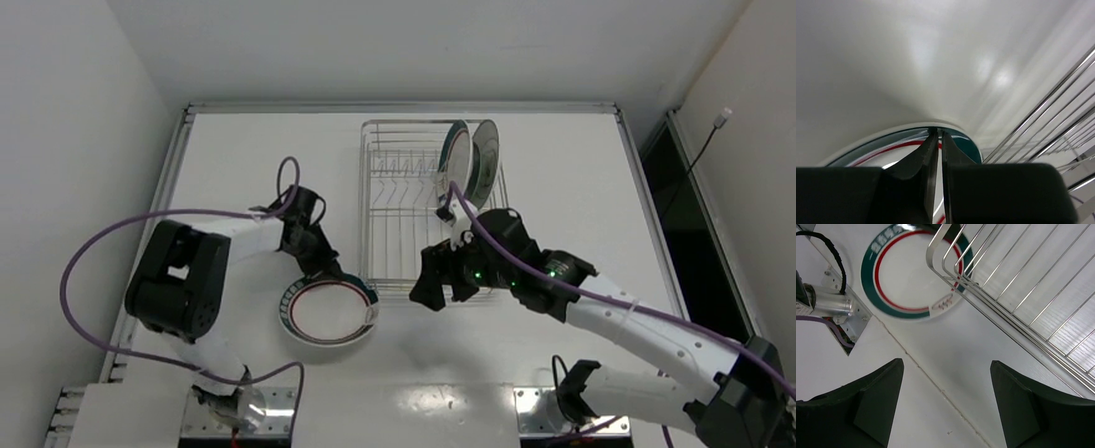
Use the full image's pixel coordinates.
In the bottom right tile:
am I lined up on the rack seen at [1020, 289] to within 5 centimetres
True or false?
Answer:
false
The gripper must shift which way to line up with the plate seen at [913, 275], left or right?
Answer:
left
How far must I push the gripper forward so the fingertips line up with the plate seen at [913, 275]?
Answer:
~24.5 centimetres
Along the viewing direction, how far away is the rack seen at [1020, 289]?
Answer:
~27.7 centimetres
